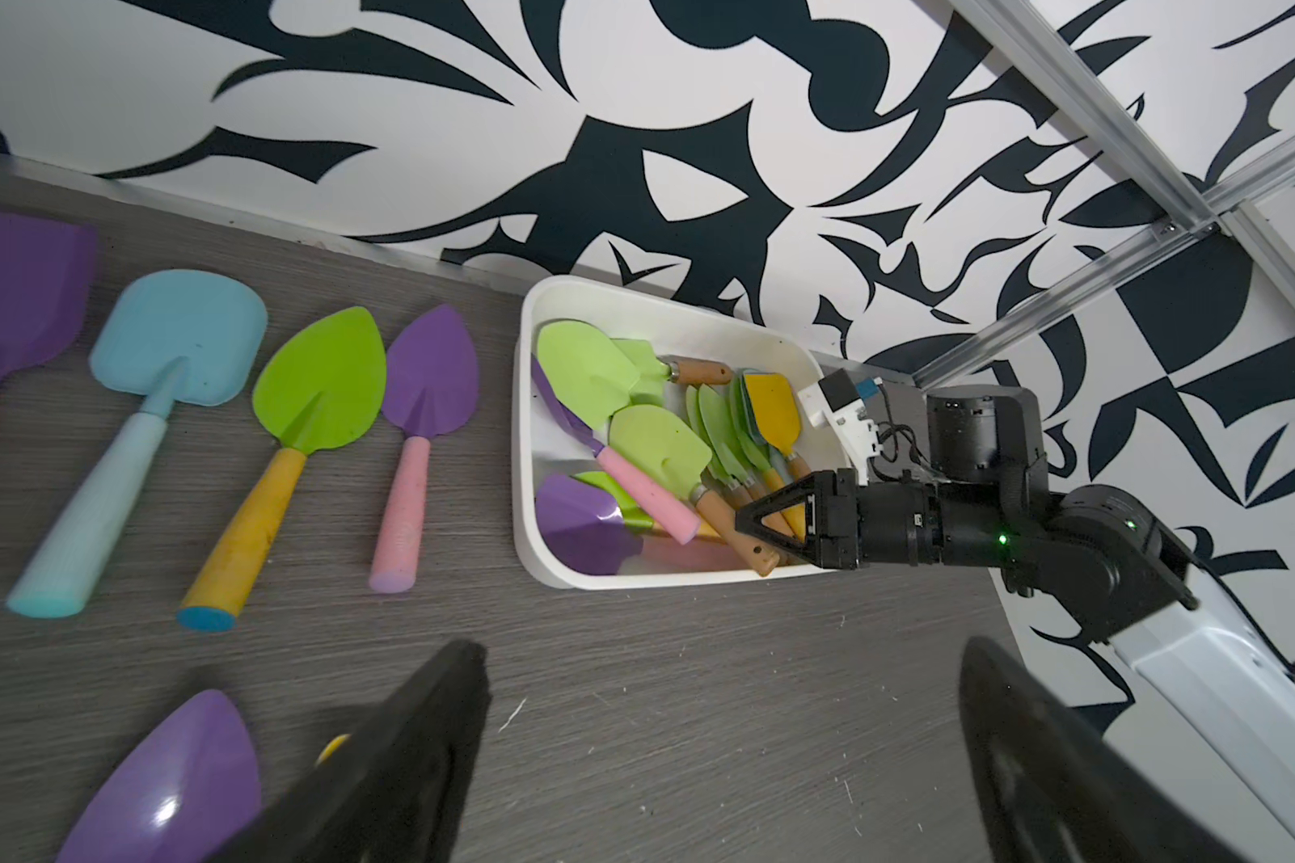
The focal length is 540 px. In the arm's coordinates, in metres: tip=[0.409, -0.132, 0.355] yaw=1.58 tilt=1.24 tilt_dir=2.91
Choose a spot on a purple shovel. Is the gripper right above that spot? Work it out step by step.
Purple shovel: at (432, 362)
Where the gripper would land: (375, 795)
Error right in the picture: about -0.054 m (as if seen from straight overhead; perspective puts the point's pixel right of the landing spot)
Error up in the picture: about 0.261 m
Picture right, in the arm's axes = (cos(yaw), sin(yaw)) = (cos(1.58), sin(1.58)) = (-0.009, 1.000)
Picture up, in the arm's axes = (-sin(yaw), cos(yaw)) = (-1.000, -0.009)
Move = error right * picture right + error up * picture up = -0.054 * (-0.009, 1.000) + 0.261 * (-1.000, -0.009) = (-0.261, -0.056) m
Goal = tip + move = (0.409, -0.132) + (-0.261, -0.056) = (0.148, -0.188) m
Distance to move = sqrt((-0.261)^2 + (-0.056)^2) = 0.267 m
Lined up (within 0.02 m)? 0.267 >= 0.02, so no
